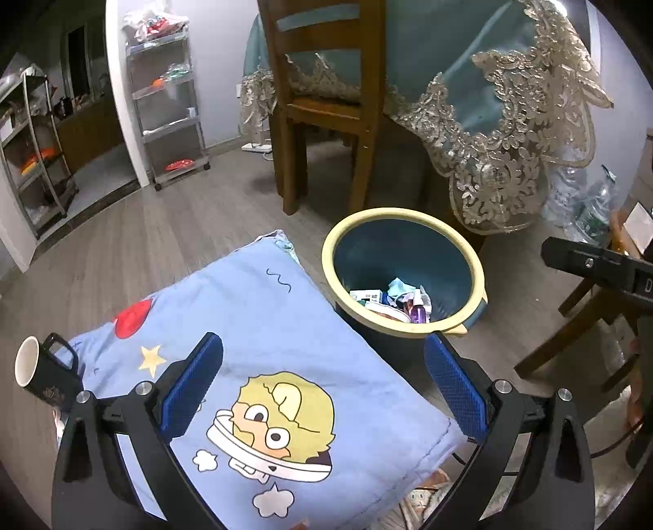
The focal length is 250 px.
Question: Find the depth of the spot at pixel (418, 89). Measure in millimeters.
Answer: Approx. 358mm

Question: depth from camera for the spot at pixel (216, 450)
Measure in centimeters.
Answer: Approx. 20.8cm

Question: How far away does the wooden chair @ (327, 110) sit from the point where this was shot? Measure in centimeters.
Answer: Approx. 53.4cm

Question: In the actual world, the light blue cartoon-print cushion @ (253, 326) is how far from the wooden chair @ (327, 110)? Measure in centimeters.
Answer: Approx. 52.2cm

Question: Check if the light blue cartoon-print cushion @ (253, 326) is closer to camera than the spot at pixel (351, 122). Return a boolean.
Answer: True

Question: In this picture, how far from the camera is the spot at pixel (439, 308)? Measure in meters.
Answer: Approx. 0.479m

